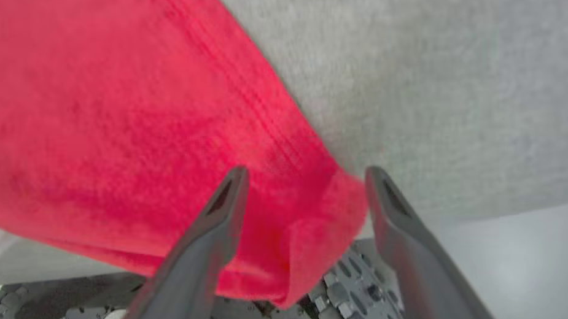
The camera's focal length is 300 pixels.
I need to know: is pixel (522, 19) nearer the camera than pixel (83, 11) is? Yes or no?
yes

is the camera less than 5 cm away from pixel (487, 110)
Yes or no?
no

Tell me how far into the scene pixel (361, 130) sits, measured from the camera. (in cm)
12

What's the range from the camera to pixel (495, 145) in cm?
11

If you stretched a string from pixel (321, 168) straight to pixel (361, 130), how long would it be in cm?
2

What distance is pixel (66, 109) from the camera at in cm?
12

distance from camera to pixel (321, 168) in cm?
12

